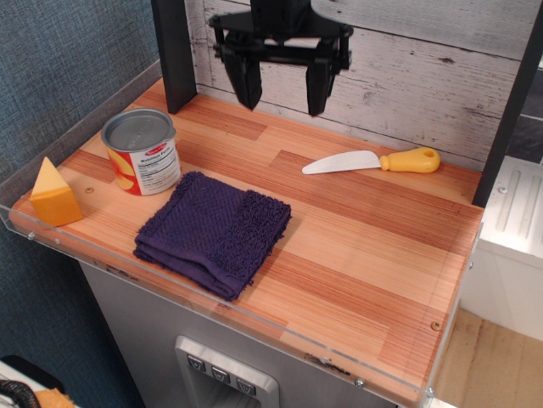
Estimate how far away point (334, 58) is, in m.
0.356
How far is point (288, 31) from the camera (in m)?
0.344
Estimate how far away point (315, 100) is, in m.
0.378
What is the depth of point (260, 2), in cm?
33.3
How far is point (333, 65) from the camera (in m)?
0.361
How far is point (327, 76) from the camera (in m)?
0.358
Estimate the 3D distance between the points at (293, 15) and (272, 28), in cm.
1.6
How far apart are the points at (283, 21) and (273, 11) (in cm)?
0.9
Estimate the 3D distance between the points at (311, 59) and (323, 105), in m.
0.039
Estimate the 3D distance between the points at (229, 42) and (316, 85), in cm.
7.0
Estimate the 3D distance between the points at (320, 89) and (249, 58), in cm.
5.7
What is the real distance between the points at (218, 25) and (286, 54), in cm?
5.2
